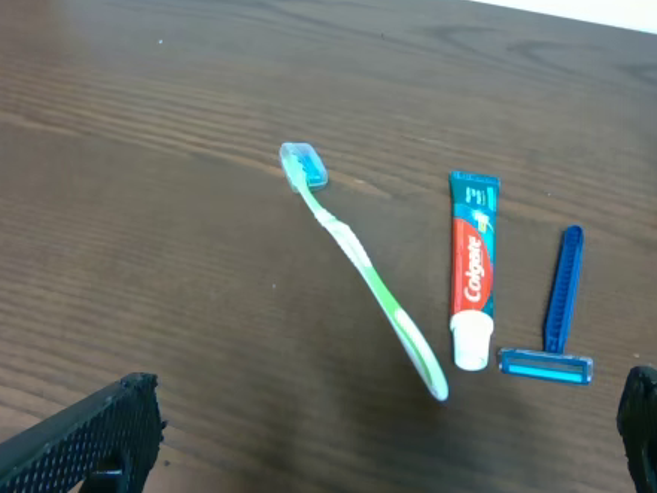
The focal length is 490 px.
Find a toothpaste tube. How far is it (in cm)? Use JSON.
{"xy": [474, 188], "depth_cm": 31.7}
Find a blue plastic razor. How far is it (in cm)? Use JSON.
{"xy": [547, 365], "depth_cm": 24.2}
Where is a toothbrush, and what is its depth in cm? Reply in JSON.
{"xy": [303, 164], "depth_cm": 31.8}
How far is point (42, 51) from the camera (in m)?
0.401
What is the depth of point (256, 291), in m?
0.263
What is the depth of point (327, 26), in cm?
47.8
